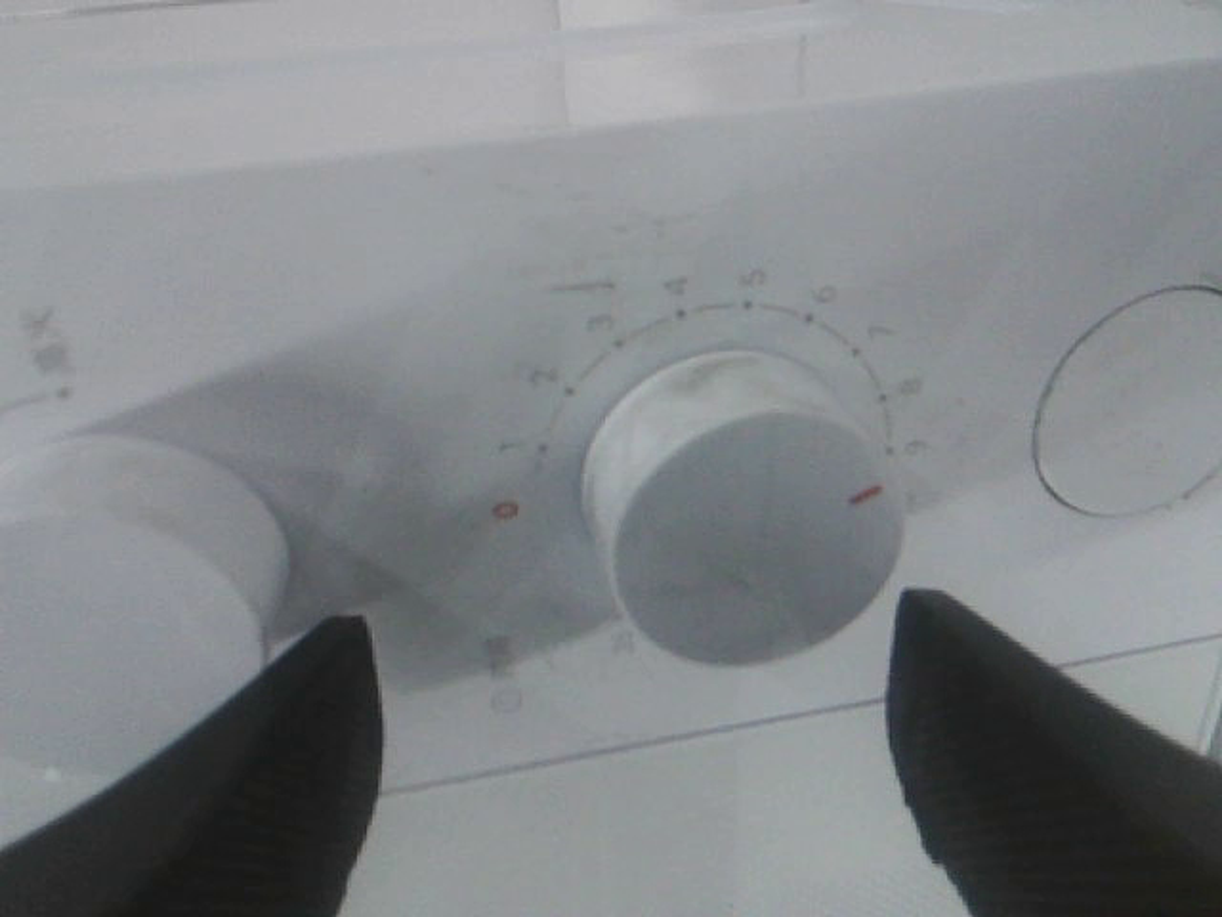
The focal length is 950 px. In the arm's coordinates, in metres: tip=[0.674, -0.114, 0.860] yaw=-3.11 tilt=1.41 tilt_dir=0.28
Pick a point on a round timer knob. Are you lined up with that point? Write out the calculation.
Round timer knob: pixel (745, 507)
Where the gripper would land if lowered vertically: (687, 661)
Gap right in the image ≈ -0.001 m
Gap up in the image ≈ 0.024 m
Image right, in the arm's axes = (cos(yaw), sin(yaw)) = (cos(-3.11), sin(-3.11)) = (-1.000, -0.032)
Image up, in the arm's axes = (-sin(yaw), cos(yaw)) = (0.032, -1.000)
Move = gap right * image right + gap up * image up = -0.001 * (-1.000, -0.032) + 0.024 * (0.032, -1.000) = (0.002, -0.024) m
Goal = tip + move = (0.674, -0.114) + (0.002, -0.024) = (0.676, -0.138) m
Distance to move = sqrt(0.002^2 + (-0.024)^2) = 0.024 m
Lined up (within 0.02 m)? 0.024 >= 0.02, so no
